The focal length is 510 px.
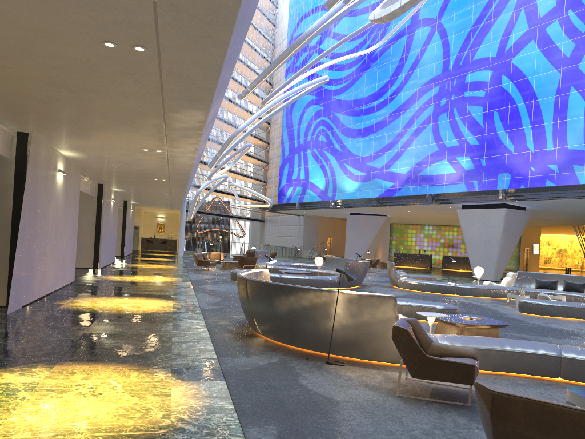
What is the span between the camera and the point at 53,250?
1230 cm

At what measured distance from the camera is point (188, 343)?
762 centimetres

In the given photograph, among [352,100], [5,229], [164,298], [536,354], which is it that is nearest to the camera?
[536,354]

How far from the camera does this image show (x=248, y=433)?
423 cm

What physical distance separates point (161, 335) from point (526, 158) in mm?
23284

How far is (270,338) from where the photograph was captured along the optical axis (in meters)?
7.97

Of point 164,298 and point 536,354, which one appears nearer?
point 536,354

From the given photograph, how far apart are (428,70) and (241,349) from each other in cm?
2916

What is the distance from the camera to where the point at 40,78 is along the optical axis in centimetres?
628

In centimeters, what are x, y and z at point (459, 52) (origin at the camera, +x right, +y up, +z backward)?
(987, 1093, -3002)

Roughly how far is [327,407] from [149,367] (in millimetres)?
2351

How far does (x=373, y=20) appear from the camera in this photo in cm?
895

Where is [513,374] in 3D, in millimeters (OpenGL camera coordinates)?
(2966, -1851, -6802)

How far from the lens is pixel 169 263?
2712 cm

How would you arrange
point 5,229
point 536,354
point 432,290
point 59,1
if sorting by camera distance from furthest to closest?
point 432,290 → point 5,229 → point 536,354 → point 59,1

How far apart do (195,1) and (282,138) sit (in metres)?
45.0

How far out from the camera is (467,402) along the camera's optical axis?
5457 millimetres

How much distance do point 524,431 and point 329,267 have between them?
18.8 meters

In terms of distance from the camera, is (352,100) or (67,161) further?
(352,100)

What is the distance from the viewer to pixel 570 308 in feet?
42.6

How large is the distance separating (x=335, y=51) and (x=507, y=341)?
38205mm

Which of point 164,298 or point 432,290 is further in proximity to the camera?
point 432,290

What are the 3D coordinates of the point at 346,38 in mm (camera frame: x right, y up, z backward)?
(2949, 10854, -27660)
